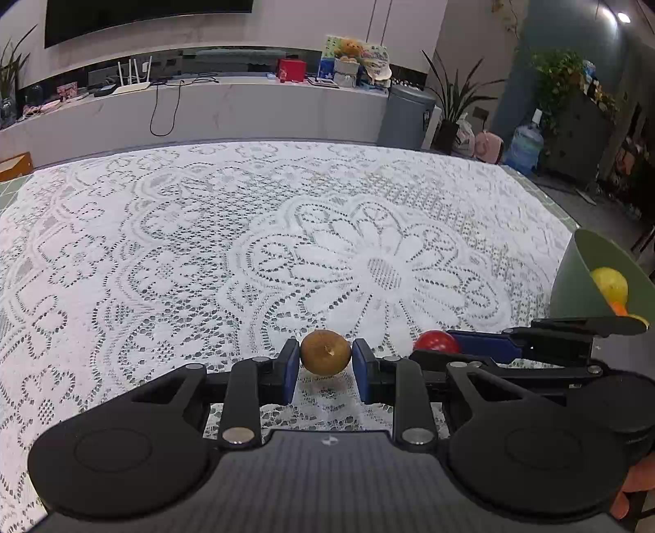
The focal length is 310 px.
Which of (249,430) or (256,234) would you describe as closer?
(249,430)

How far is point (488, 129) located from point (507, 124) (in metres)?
0.231

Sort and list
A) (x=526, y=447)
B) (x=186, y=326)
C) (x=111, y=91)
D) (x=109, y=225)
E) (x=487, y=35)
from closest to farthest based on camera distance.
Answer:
(x=526, y=447), (x=186, y=326), (x=109, y=225), (x=111, y=91), (x=487, y=35)

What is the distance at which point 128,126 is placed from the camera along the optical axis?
1180 mm

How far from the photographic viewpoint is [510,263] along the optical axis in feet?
1.007

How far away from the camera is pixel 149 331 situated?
176 mm

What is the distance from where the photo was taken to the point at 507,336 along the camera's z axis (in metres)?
0.163

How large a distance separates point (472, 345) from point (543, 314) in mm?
152

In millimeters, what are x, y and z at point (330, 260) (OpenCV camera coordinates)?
(1, -11, 256)

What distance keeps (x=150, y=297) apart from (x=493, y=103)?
2.700 m

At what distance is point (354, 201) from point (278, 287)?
0.158 metres

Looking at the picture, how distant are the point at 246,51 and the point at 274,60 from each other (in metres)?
0.177

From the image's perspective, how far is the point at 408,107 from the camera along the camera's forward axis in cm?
136.8

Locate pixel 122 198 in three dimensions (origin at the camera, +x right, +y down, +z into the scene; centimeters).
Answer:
(-22.8, -8.4, 27.4)

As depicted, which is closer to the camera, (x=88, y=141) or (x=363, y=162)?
(x=363, y=162)

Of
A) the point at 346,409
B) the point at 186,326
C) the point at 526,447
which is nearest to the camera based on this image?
the point at 526,447

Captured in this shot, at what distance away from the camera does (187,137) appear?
4.417ft

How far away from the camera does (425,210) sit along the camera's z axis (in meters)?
0.353

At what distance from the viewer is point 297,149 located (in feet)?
1.371

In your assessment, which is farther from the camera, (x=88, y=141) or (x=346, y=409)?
(x=88, y=141)

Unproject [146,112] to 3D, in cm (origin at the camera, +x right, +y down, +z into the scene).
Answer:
(-91.5, -80.7, 117.2)

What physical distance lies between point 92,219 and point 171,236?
10.8 cm

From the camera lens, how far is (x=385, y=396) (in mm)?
100
